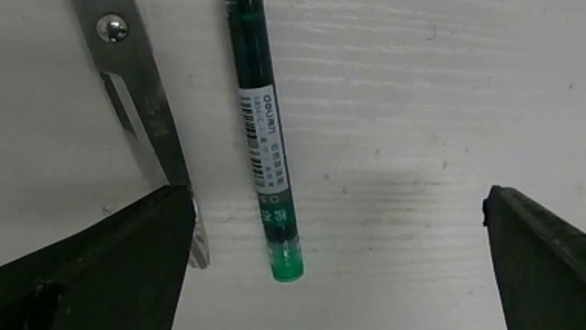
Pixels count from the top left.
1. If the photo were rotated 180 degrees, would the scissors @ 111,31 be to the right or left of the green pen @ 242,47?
right
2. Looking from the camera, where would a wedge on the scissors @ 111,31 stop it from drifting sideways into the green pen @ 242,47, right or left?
right
